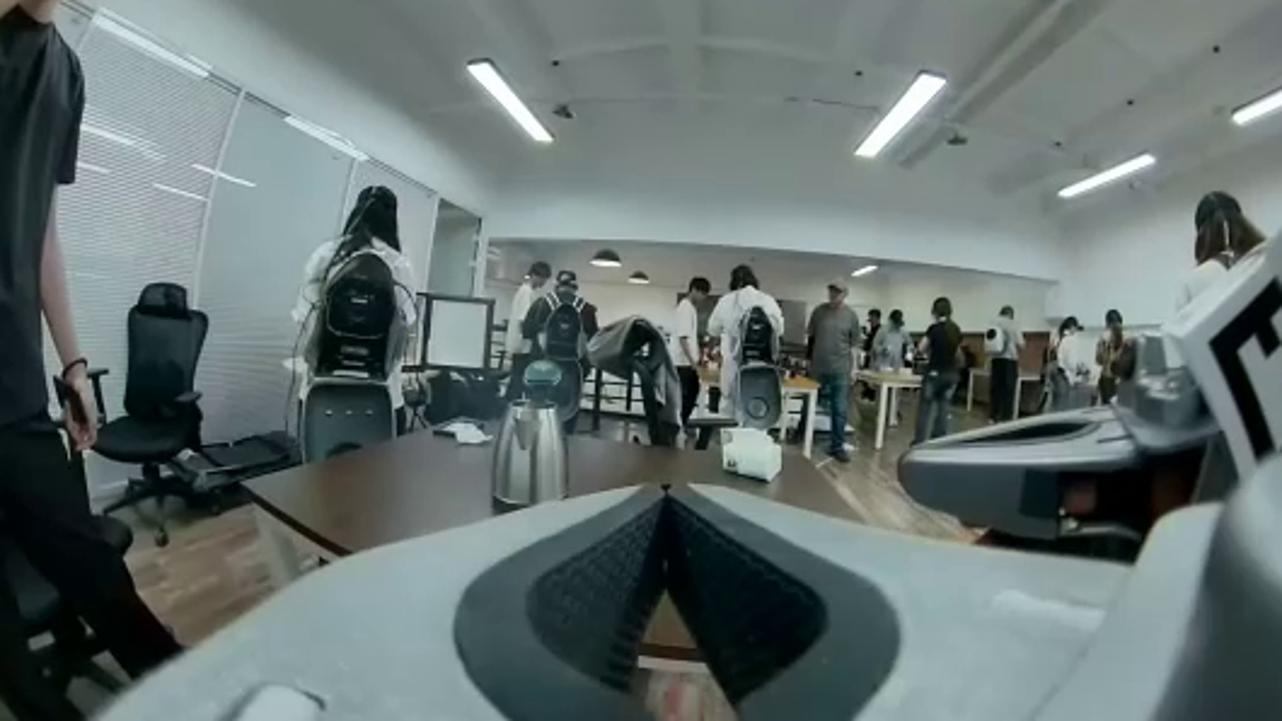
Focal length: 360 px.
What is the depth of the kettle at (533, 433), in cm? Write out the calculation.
Real span ~ 11.6 cm
Endpoints: (501, 433), (562, 433)
Span in pixels = 562 - 501 = 61 px
Depth = focal length * real span / span in pixels = 360 * 11.6 / 61 = 68.5 cm
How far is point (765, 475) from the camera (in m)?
0.888
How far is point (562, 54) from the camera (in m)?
3.125
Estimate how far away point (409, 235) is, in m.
3.072
